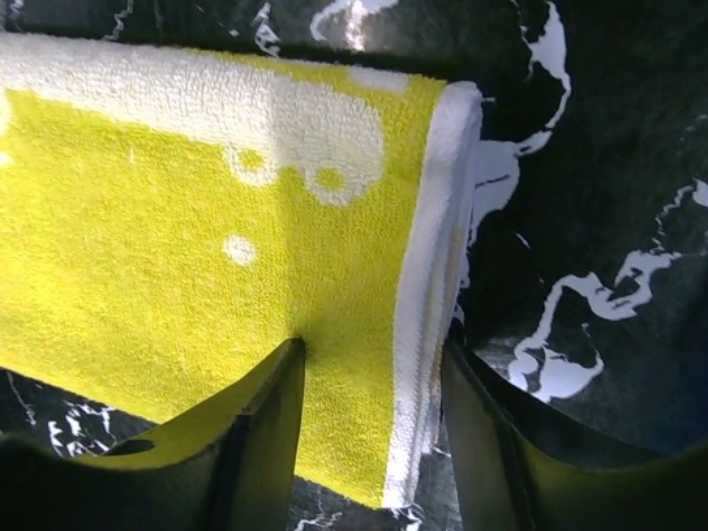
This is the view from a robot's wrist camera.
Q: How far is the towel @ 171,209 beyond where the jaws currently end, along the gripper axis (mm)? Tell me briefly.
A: The approach-axis offset between the TCP and the towel @ 171,209 is 24mm.
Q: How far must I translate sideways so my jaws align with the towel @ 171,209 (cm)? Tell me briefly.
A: Measured sideways from the fingers, the position of the towel @ 171,209 is 5.4cm left.
